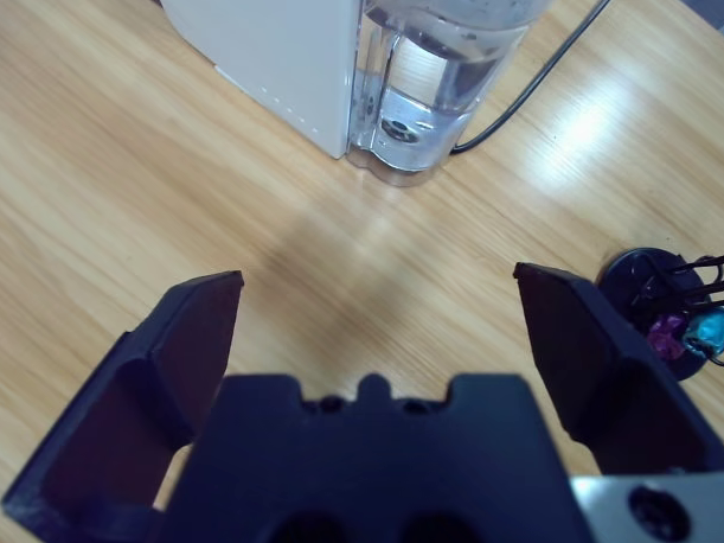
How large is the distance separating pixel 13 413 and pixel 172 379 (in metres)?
0.235

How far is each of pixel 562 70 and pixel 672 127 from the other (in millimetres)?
124

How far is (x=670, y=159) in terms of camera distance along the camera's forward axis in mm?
328

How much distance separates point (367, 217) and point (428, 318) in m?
0.091

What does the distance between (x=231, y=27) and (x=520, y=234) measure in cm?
25.5

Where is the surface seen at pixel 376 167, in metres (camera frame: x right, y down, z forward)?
(0.011, -0.080, 0.279)

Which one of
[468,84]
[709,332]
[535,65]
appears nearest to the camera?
[468,84]

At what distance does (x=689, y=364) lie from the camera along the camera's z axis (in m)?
0.257

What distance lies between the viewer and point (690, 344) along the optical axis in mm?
225

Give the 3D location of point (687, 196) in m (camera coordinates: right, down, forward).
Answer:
(0.306, -0.071, 0.320)

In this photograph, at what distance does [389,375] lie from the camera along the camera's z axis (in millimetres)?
250

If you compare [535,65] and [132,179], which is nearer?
[132,179]

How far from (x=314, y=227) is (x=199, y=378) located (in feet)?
0.624

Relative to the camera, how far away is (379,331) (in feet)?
0.842

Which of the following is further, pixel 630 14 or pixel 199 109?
pixel 630 14

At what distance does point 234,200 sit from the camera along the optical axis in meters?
0.270

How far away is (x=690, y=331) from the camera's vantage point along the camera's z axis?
8.67 inches

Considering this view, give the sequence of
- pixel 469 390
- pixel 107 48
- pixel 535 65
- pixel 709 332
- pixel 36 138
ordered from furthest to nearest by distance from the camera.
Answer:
1. pixel 535 65
2. pixel 107 48
3. pixel 36 138
4. pixel 709 332
5. pixel 469 390

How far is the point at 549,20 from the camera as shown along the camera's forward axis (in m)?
0.352

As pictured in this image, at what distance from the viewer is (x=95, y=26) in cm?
29.4

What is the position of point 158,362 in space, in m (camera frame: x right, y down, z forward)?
(-0.043, 0.019, 0.075)

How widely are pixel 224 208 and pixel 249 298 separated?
2.80 inches
